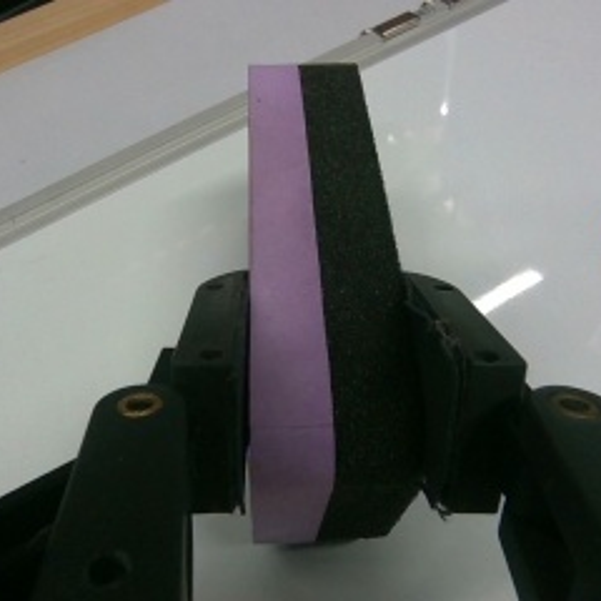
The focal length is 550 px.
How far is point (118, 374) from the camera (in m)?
0.156
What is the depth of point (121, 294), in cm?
17.1
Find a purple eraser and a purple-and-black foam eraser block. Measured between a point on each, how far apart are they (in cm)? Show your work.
Purple eraser: at (294, 434), depth ≈ 7.9 cm
Purple-and-black foam eraser block: at (336, 439), depth ≈ 7.9 cm
Gap in the image plane ≈ 0.6 cm
Depth gap = 7.9 - 7.9 = 0.0 cm
Total distance = √(gap in the image plane² + depth gap²) = √(0.6² + 0.0²) = 0.6 cm
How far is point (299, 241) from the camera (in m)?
0.095
